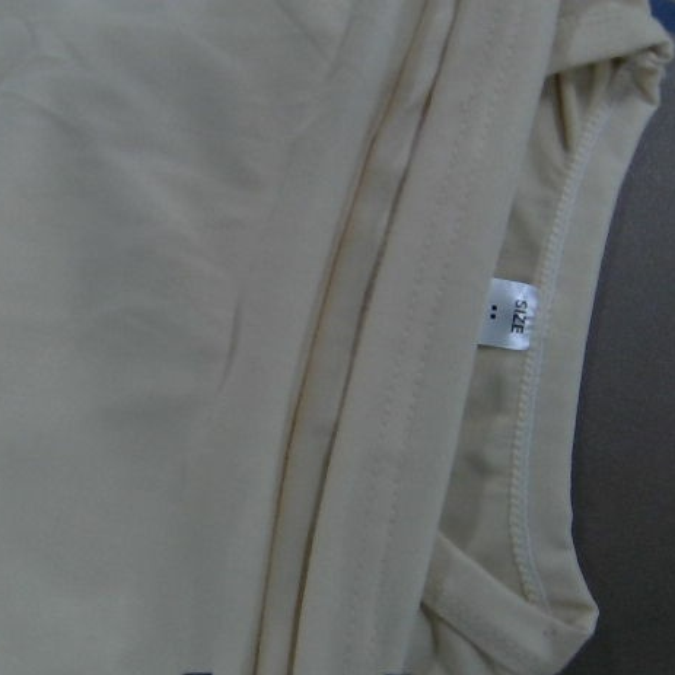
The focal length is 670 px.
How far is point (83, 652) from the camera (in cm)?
19.2
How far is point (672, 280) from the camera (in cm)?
19.5
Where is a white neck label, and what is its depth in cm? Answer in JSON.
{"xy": [509, 312], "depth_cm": 20.0}
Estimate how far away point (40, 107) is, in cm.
21.7
